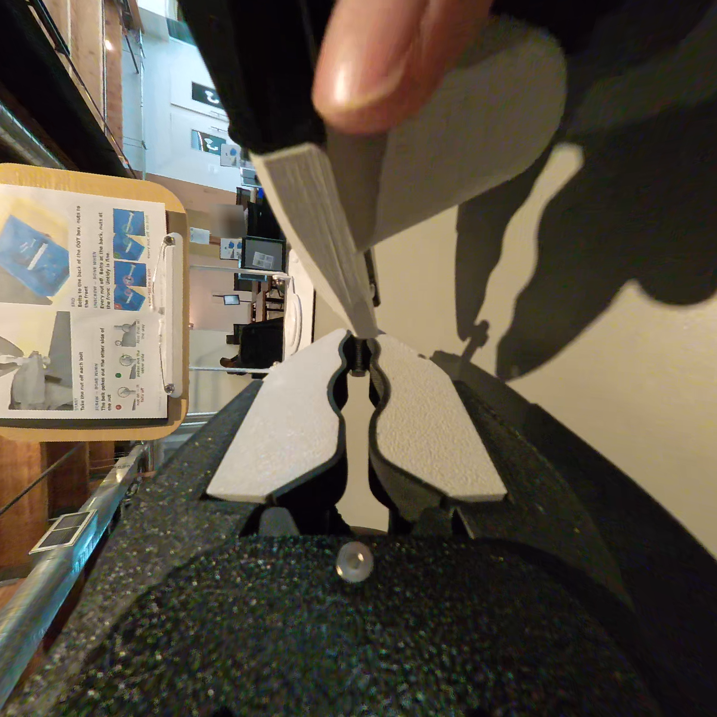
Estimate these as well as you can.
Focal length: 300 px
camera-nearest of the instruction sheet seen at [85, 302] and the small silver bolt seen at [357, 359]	the small silver bolt
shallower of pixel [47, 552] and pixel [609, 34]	pixel [609, 34]
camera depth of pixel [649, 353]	3.1 inches
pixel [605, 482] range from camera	3.4 inches
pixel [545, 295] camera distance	4.1 inches
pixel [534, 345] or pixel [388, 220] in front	pixel [388, 220]
